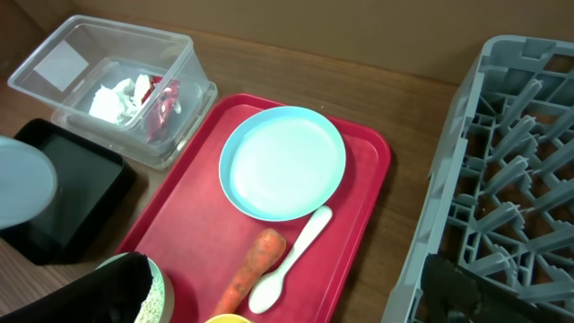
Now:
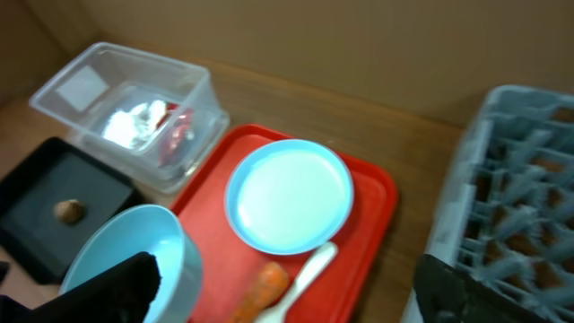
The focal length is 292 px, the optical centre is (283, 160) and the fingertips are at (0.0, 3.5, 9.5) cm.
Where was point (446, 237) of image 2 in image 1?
[441, 193]
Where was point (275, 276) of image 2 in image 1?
[273, 242]
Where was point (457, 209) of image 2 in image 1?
[451, 165]
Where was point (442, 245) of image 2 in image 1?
[438, 201]
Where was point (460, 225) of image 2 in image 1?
[455, 182]
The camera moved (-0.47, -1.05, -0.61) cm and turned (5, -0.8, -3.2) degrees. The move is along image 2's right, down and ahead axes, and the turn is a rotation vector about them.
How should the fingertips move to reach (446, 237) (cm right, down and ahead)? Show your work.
Match in image 1: (441, 193)
Lens distortion: small
Corrected for the turn = (441, 193) rotated by (-5, 0.8, 3.2) degrees = (446, 229)
Shift in y = 229 - 237 = -8 px, too small to triangulate
Depth by eye ≈ 29.0 cm
Right of the camera = (x - centre x) * depth / focal length = (446 - 283) * 29.0 / 292 = 16.2 cm
Down from the camera = (y - centre y) * depth / focal length = (237 - 160) * 29.0 / 292 = 7.6 cm
From the fingertips = (right, down, depth) - fingertips = (16.2, 7.6, 29.0) - (0.0, 3.5, 9.5) = (16.2, 4.1, 19.5) cm
Between the fingers? no
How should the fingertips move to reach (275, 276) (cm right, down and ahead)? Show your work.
Match in image 1: (273, 242)
Lens distortion: small
Corrected for the turn = (273, 242) rotated by (-5, 0.8, 3.2) degrees = (271, 270)
Shift in y = 270 - 276 = -6 px, too small to triangulate
Depth by eye ≈ 34.4 cm
Right of the camera = (x - centre x) * depth / focal length = (275 - 283) * 34.4 / 292 = -0.9 cm
Down from the camera = (y - centre y) * depth / focal length = (276 - 160) * 34.4 / 292 = 13.7 cm
From the fingertips = (right, down, depth) - fingertips = (-0.9, 13.7, 34.4) - (0.0, 3.5, 9.5) = (-0.9, 10.2, 24.9) cm
Between the fingers? no
